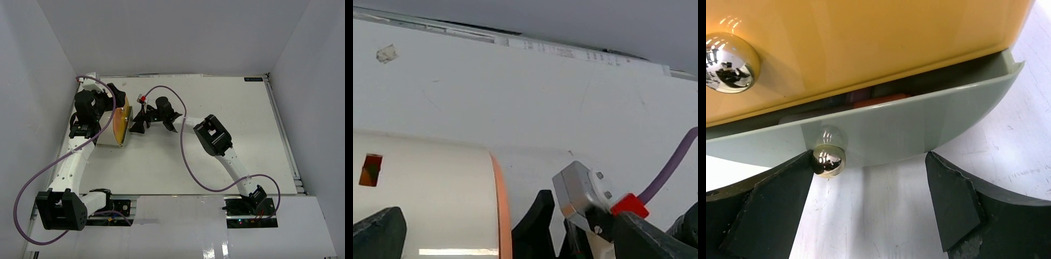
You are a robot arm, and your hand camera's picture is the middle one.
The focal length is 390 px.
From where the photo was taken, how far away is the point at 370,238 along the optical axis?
0.116 metres

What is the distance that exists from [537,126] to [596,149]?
89 mm

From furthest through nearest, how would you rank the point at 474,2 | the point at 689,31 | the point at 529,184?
the point at 689,31, the point at 474,2, the point at 529,184

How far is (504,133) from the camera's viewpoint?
497 mm

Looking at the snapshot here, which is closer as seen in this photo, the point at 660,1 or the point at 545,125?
the point at 545,125

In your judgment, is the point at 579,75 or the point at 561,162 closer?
the point at 561,162

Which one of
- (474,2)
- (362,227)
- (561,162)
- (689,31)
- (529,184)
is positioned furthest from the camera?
(689,31)

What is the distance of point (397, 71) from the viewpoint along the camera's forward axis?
1.608 feet

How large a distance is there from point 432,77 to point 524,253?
10.43 inches

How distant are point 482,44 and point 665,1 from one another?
10.85 inches

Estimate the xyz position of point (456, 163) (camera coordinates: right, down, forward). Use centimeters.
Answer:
(-3.2, 1.6, 17.6)

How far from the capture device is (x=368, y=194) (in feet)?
0.489

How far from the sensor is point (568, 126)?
0.540m

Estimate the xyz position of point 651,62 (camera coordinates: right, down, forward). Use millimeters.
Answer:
(217, -114, 691)

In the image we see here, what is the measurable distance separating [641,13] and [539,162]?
0.958 feet

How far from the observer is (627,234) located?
0.423 ft

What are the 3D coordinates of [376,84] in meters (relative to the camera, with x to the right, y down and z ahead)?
(-0.179, -0.053, 0.471)

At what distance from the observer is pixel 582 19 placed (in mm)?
609

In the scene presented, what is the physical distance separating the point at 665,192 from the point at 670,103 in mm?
171

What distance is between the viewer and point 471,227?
154 millimetres

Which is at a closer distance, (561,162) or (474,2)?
(561,162)

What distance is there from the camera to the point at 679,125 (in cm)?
62.0

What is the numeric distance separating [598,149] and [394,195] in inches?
16.26
